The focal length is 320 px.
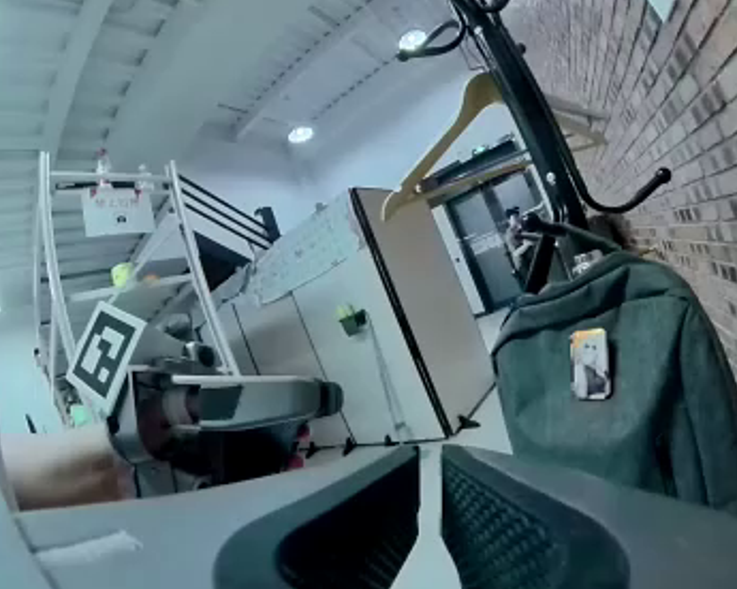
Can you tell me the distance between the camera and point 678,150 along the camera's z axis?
605 millimetres

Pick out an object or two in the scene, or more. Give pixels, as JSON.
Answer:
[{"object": "bag", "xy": [629, 380]}]

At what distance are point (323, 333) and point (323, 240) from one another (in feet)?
2.39

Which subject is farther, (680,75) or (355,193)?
(355,193)

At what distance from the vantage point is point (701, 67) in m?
0.34

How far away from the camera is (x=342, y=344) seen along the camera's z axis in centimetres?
246.5

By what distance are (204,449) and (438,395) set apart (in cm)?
212.1

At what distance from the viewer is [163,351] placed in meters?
0.24

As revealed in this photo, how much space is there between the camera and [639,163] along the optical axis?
971 millimetres

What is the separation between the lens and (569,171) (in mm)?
341

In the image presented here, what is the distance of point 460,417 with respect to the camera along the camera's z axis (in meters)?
2.23

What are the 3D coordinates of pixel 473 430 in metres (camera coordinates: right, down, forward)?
(0.709, 0.964, 2.084)

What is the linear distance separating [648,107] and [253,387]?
121.4 cm

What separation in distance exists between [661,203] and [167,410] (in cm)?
150.3

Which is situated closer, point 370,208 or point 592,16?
point 592,16

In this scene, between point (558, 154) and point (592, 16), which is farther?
point (592, 16)

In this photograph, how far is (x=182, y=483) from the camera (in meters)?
0.20

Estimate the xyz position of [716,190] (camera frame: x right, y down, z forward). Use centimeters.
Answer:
(82.8, -26.1, 48.4)
